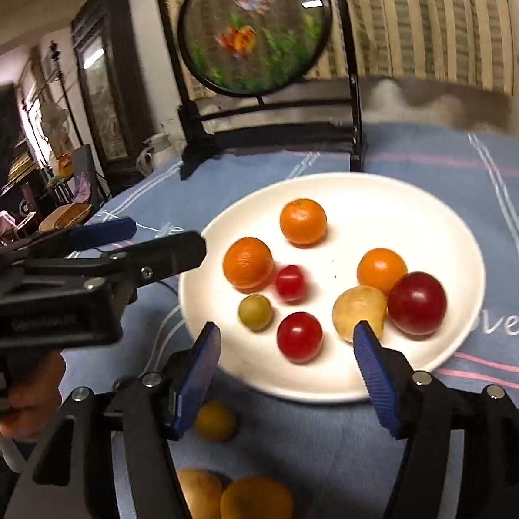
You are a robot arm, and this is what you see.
**If two balls were rolled at equal speed straight from the camera, one to the smaller red fruit at pixel (290,285) and one to the yellow fruit at pixel (215,423), which object would be hit later, the smaller red fruit at pixel (290,285) or the yellow fruit at pixel (215,423)?**
The smaller red fruit

**In a depth map coloured red for near and blue for far, would the smaller red fruit at pixel (290,285) be bluer than the yellow fruit at pixel (215,423)?**
Yes

